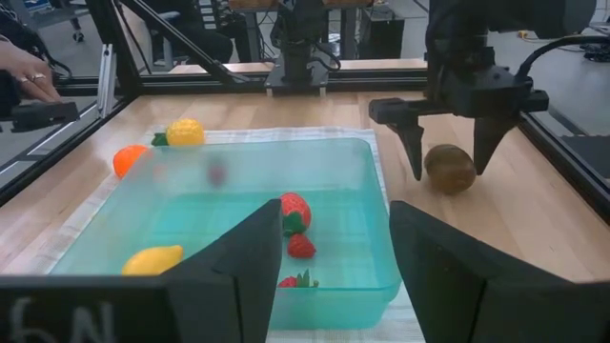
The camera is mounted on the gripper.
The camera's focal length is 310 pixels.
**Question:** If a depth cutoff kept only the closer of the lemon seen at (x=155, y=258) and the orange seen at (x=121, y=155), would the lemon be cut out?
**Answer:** no

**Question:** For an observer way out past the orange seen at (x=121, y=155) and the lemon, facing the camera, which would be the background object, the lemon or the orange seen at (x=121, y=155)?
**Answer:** the lemon

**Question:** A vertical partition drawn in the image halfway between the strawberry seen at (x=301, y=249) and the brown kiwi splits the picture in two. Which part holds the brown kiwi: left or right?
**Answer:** right

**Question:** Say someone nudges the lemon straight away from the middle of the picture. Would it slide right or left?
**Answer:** left

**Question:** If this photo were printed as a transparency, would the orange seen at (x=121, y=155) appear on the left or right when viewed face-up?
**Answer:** left

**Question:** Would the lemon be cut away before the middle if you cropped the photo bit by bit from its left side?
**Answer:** yes

